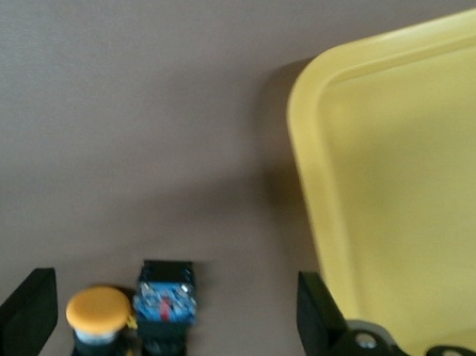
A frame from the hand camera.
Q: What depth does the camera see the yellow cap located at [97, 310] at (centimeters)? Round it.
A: About 25 cm
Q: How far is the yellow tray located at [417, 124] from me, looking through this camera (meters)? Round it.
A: About 0.26 m
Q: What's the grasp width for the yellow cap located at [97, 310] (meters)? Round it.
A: About 0.04 m
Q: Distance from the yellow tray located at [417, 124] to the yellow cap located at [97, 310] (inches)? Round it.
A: About 9 in
